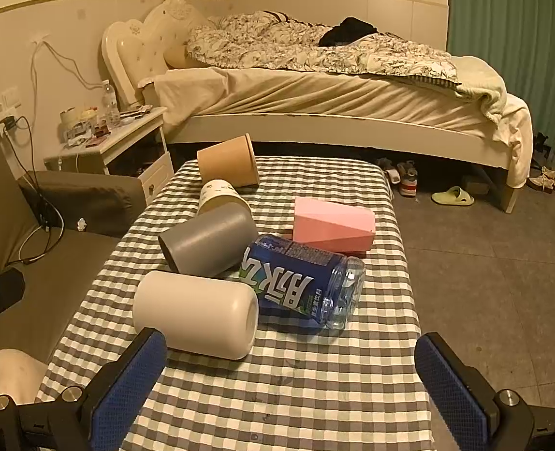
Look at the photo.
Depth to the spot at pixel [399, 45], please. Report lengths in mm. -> 1426
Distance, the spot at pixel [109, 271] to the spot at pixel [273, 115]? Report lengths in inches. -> 42.9
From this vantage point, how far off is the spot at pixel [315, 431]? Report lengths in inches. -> 7.8
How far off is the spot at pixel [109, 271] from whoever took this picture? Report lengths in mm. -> 356
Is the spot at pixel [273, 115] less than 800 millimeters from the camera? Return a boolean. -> False
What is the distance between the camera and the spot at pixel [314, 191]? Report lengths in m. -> 0.483
